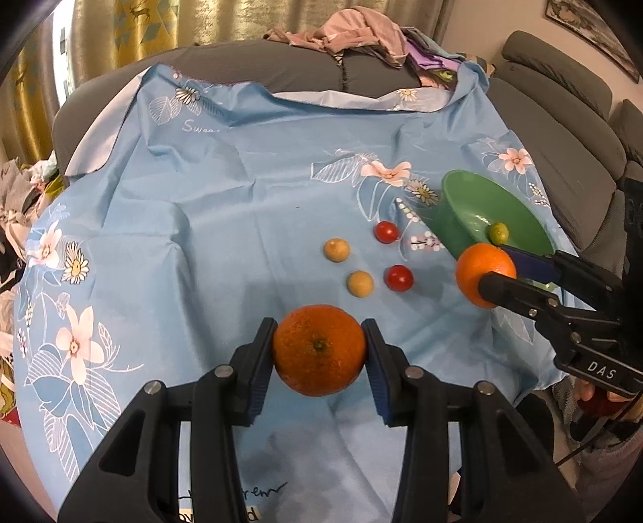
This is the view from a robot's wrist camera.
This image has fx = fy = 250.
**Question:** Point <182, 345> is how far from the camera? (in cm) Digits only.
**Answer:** 17.1

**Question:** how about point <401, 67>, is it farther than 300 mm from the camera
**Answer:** yes

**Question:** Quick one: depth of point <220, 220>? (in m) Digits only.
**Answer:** 0.287

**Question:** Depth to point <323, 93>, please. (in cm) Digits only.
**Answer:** 50.6

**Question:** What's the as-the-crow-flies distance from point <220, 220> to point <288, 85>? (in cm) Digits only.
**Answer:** 41.5

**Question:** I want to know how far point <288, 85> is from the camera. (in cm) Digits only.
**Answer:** 47.3

